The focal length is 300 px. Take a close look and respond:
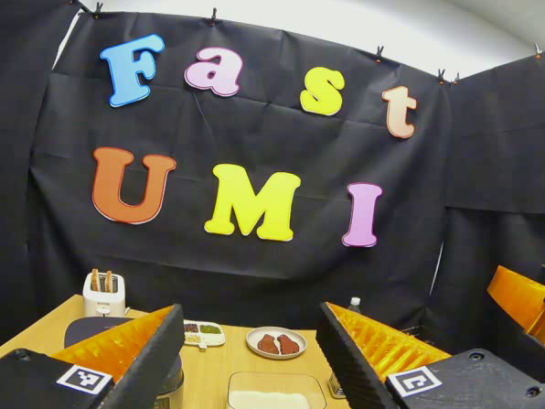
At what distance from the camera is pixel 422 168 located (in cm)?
114.5

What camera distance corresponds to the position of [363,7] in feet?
3.999

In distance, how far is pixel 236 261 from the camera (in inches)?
41.60

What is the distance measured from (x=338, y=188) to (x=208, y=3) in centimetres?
115.9

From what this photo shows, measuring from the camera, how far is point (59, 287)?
2.877 ft

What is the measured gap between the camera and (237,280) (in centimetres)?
105.7

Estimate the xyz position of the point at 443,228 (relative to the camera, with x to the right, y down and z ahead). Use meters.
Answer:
(0.743, 0.130, 1.118)

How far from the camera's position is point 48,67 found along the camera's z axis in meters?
0.746

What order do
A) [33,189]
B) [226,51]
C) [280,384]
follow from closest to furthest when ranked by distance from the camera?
[280,384], [33,189], [226,51]

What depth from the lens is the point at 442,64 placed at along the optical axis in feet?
3.962

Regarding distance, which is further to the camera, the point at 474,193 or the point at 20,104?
the point at 474,193

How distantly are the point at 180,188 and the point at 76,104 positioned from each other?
568 mm

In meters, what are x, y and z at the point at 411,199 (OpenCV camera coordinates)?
(0.587, -0.018, 1.140)

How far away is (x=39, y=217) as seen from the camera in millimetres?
842

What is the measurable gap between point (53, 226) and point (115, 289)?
441 millimetres

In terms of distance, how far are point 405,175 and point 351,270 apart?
1.627 feet

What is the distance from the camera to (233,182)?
1.056 meters

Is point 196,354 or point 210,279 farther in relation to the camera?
point 210,279

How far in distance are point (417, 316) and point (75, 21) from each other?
2.075m

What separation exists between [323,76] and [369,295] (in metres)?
1.047

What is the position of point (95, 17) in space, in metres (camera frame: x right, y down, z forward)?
(-0.767, -0.907, 0.841)

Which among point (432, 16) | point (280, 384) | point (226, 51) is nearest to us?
point (280, 384)

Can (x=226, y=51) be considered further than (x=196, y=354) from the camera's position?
Yes
